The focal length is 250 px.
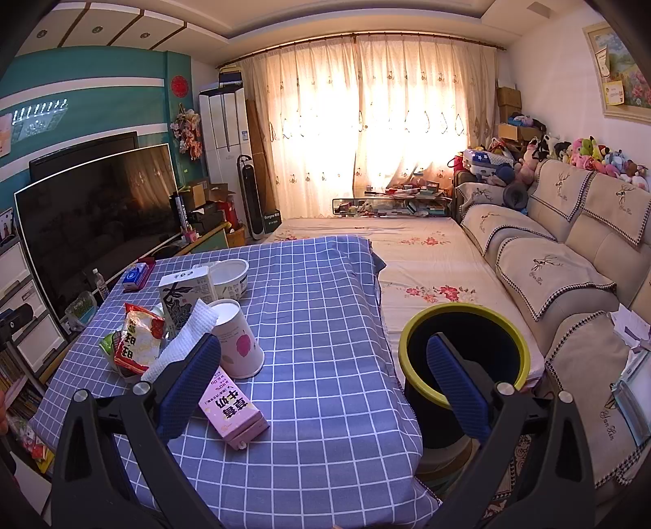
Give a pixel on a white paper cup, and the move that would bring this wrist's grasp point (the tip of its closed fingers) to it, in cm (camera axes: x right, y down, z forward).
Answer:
[238,344], offset (-10.0, 5.4, 14.1)

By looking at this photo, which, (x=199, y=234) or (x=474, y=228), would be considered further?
(x=199, y=234)

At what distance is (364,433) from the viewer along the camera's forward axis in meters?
0.209

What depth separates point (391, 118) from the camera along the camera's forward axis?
2.336m

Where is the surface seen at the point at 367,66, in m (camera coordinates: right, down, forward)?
(0.482, -2.201, 2.076)

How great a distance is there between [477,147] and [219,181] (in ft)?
9.456

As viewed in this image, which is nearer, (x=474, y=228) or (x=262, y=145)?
(x=474, y=228)

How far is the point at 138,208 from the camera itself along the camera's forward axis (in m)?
1.546

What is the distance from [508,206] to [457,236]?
56.2cm

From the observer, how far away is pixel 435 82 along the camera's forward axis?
1.991m

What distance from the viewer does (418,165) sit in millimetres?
2532

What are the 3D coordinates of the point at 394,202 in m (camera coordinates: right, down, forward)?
(0.750, -0.685, 2.531)

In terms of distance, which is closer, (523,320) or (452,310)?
(452,310)

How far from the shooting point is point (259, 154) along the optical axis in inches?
105.63

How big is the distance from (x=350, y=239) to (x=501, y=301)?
105.5cm

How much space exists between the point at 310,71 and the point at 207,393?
10.125 feet

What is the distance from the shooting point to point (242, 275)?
1.379 ft

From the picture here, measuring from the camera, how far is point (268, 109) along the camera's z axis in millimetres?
2510

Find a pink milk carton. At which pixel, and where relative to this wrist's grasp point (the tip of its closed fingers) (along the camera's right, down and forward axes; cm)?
(232, 407), offset (-9.1, 10.2, 7.8)
